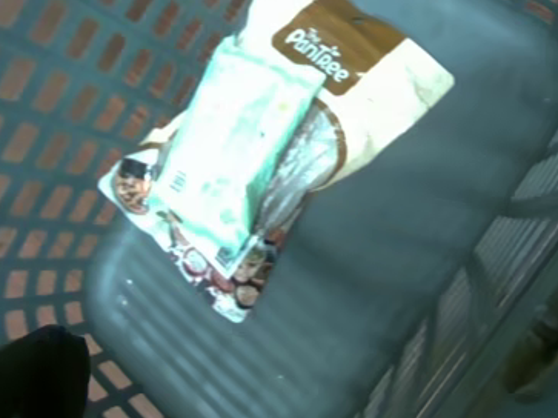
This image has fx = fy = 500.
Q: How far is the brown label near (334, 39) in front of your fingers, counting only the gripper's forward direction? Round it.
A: 26 centimeters
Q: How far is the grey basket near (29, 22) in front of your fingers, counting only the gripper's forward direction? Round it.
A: 19 centimeters
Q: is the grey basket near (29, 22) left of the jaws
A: Yes
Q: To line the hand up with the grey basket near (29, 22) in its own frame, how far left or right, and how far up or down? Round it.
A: 14 centimeters left / 3 centimeters up
